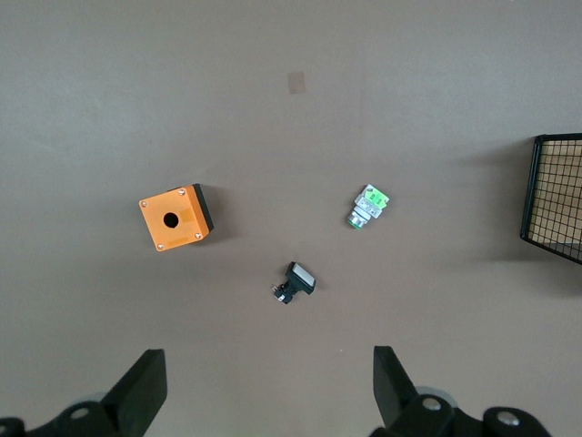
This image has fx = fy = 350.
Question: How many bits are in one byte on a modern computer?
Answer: Eight bits

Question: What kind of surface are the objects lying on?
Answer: A plain grey surface

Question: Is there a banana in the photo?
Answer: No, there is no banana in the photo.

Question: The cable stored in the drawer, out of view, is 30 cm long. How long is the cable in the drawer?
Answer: The cable in the drawer is 30 cm long.

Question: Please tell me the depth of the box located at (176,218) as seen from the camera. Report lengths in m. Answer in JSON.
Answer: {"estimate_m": 0.497}

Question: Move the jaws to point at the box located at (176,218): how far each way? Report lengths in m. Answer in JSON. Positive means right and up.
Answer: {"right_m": -0.155, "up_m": 0.039}

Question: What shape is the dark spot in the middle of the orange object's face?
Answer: The dark spot is round.

